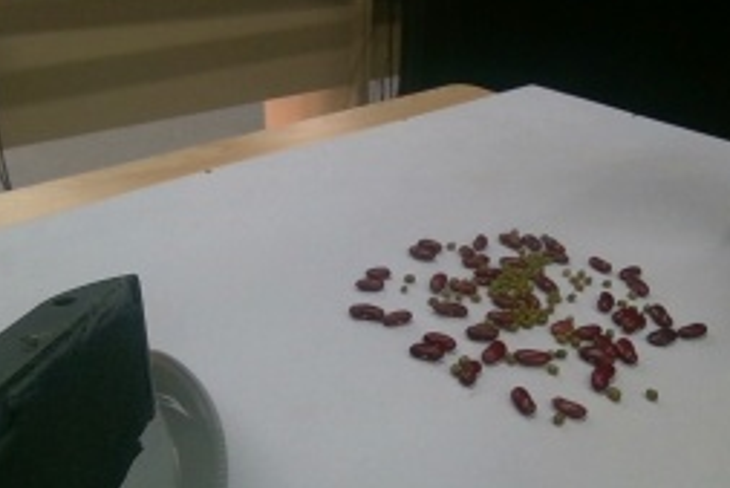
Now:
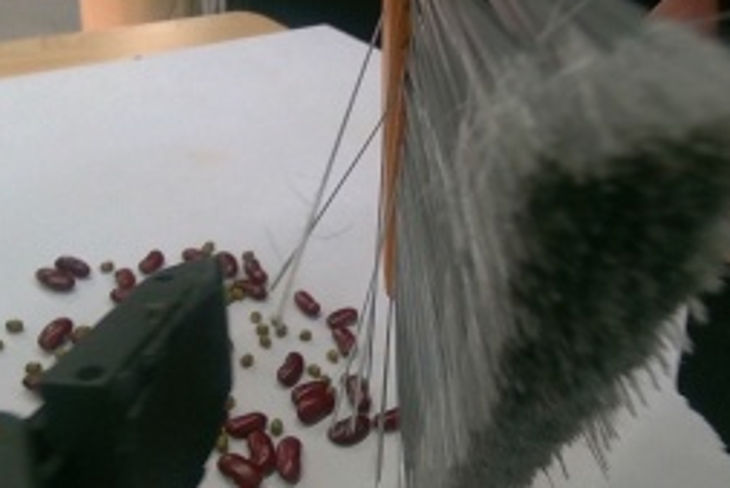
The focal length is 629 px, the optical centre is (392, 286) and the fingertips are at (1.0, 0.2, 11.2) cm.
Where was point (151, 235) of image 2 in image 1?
[472, 225]
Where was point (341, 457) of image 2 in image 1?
[661, 352]
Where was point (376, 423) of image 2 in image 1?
[679, 333]
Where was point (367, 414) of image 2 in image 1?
[672, 327]
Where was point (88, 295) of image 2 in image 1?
[446, 263]
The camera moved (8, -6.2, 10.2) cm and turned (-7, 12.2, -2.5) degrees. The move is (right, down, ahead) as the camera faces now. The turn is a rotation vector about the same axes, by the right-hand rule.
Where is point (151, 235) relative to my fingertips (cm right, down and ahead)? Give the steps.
Match in image 1: (472, 225)
Lens distortion: small
With the camera's turn undone = (472, 225) rotated by (7, -12.2, 2.5) degrees = (342, 147)
Disparity in x = 342 - 151 = 191 px
Pixels from centre = 342 - 392 = -50 px
Depth = (focal length × move right - pixels from centre × move ahead) / disparity = (629 × 8 - (-50) × 10.2) / 191 = (5032 - (-510)) / 191 = 5542 / 191 = 29.0 cm
Right of the camera = (x - centre x) × depth / focal length = (151 - 392) × 29.0 / 629 = -11.1 cm
Down from the camera = (y - centre y) × depth / focal length = (235 - 286) × 29.0 / 629 = -2.4 cm
Offset = (right, down, depth) - fingertips = (-11.1, -2.4, 29.0) - (1.0, 0.2, 11.2) = (-12.1, -2.6, 17.8) cm
Between the fingers? no
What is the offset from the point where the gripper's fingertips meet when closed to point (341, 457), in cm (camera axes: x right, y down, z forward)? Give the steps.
Match in image 1: (661, 352)
Lens distortion: small
With the camera's turn undone = (661, 352) rotated by (7, -12.2, 2.5) degrees = (511, 281)
Disparity in y = 281 - 457 = -176 px
Pixels from centre = 281 - 286 = -5 px
Depth = (focal length × move down - pixels from centre × move ahead) / disparity = (629 × (-6.2) - (-5) × 10.2) / (-176) = (-3899.8 - (-51)) / (-176) = -3848.8 / (-176) = 21.9 cm
Right of the camera = (x - centre x) × depth / focal length = (341 - 392) × 21.9 / 629 = -1.8 cm
Down from the camera = (y - centre y) × depth / focal length = (457 - 286) × 21.9 / 629 = 6.0 cm
Offset = (right, down, depth) - fingertips = (-1.8, 6.0, 21.9) - (1.0, 0.2, 11.2) = (-2.8, 5.8, 10.7) cm
Between the fingers? no
